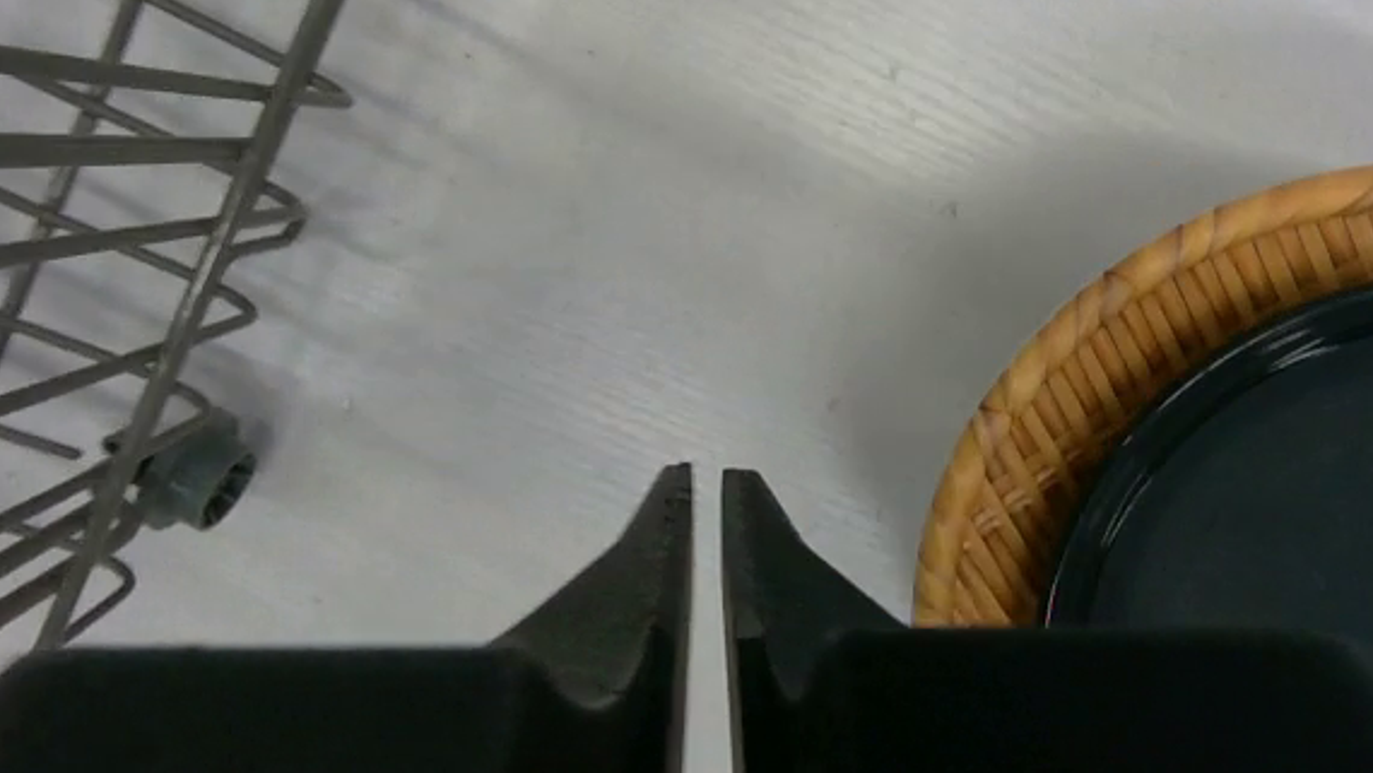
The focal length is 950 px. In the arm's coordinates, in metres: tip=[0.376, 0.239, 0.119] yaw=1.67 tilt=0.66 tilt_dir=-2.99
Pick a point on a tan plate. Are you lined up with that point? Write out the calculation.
Tan plate: at (1022, 514)
Spot straight below the gripper: (726, 350)
Error right in the image ~ 0.069 m
Error up in the image ~ -0.027 m
Image right, in the arm's axes = (cos(yaw), sin(yaw)) = (cos(1.67), sin(1.67)) = (-0.099, 0.995)
Image up, in the arm's axes = (-sin(yaw), cos(yaw)) = (-0.995, -0.099)
Move = error right * image right + error up * image up = 0.069 * (-0.099, 0.995) + (-0.027) * (-0.995, -0.099) = (0.020, 0.071) m
New position = tip + move = (0.376, 0.239) + (0.020, 0.071) = (0.396, 0.310) m
Length of the move = sqrt(0.020**2 + 0.071**2) = 0.074 m
Lined up (within 0.02 m)? 0.074 >= 0.02, so no
